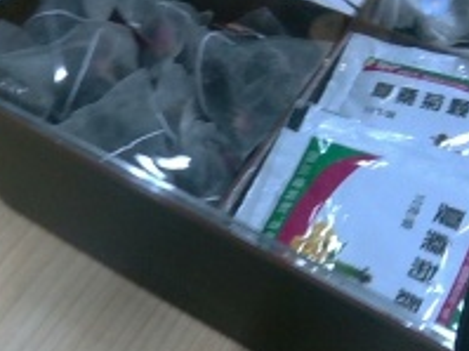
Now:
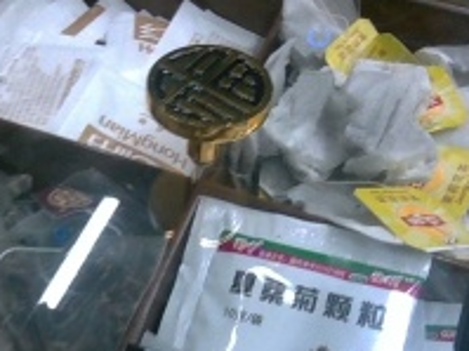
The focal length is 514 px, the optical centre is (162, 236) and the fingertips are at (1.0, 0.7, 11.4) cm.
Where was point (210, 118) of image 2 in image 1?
out of view
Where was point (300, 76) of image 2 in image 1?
out of view
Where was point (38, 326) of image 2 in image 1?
[224, 94]
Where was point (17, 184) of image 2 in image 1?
[202, 17]
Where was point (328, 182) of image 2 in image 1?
[456, 42]
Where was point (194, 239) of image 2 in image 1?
[344, 61]
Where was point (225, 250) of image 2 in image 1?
[369, 70]
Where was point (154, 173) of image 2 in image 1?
[315, 13]
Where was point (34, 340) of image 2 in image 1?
[218, 104]
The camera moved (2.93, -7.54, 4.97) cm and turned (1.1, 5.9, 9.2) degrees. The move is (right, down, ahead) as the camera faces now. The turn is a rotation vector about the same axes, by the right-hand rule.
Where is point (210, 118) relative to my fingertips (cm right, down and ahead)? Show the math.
Same point in image 1: out of view, so can't triangulate
Estimated depth ≈ 12.5 cm
Right of the camera = (x − centre x) × depth / focal length = (210 − 162) × 12.5 / 514 = 1.2 cm
Down from the camera = (y − centre y) × depth / focal length = (118 − 236) × 12.5 / 514 = -2.9 cm
From the fingertips = (right, down, depth) − fingertips = (1.2, -2.9, 12.5) − (1.0, 0.7, 11.4) = (0.2, -3.6, 1.1) cm
Is that point where the fingertips would close? no
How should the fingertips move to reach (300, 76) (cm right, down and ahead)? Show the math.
Same point in image 1: out of view, so can't triangulate
Estimated depth ≈ 20.9 cm
Right of the camera = (x − centre x) × depth / focal length = (300 − 162) × 20.9 / 514 = 5.6 cm
Down from the camera = (y − centre y) × depth / focal length = (76 − 236) × 20.9 / 514 = -6.5 cm
From the fingertips = (right, down, depth) − fingertips = (5.6, -6.5, 20.9) − (1.0, 0.7, 11.4) = (4.6, -7.2, 9.5) cm
Is that point where the fingertips would close? no
